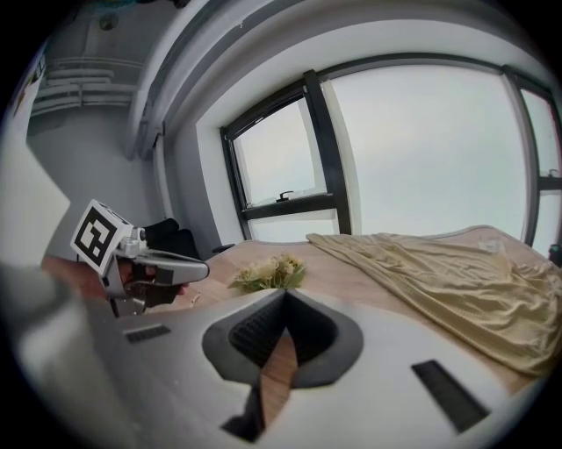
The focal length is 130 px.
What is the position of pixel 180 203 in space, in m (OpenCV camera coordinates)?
(-1.230, -0.229, 1.340)

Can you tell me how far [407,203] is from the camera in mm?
640

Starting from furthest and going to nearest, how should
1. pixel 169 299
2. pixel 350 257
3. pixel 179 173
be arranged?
pixel 179 173 → pixel 350 257 → pixel 169 299

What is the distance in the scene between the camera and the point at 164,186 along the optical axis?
1.15m

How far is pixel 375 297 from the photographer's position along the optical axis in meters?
0.23

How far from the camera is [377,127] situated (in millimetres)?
609

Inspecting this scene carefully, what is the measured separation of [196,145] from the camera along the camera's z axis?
92.4 cm

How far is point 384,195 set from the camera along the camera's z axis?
70.7cm

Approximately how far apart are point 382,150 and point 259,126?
0.96m

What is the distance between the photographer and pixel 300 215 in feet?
3.33

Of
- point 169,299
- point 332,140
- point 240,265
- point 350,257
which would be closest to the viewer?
point 169,299

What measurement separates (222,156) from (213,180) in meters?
0.28

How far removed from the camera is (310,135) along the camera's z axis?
0.82 meters

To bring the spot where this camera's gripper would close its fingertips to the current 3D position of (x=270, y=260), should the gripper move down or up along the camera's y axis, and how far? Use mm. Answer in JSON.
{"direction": "down", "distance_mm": 51}

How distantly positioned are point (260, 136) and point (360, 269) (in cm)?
117.9

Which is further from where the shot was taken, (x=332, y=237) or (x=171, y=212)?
(x=171, y=212)

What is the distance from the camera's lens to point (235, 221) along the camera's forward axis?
120.3 centimetres

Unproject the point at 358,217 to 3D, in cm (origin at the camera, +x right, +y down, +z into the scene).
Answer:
(49.8, -2.9, 81.6)

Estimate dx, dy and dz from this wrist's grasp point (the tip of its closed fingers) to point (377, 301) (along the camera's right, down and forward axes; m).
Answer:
(0.202, 0.113, 0.114)

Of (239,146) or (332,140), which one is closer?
(332,140)

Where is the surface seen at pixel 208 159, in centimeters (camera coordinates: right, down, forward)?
(-64.9, -54.5, 99.3)

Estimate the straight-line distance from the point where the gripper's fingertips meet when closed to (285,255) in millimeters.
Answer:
276

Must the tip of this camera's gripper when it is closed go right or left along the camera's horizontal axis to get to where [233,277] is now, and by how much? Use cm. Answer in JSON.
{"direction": "left", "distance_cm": 18.0}

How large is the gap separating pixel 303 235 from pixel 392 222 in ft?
2.12

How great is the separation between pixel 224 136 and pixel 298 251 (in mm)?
1281

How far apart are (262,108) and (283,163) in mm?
497

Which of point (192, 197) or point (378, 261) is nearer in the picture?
point (378, 261)
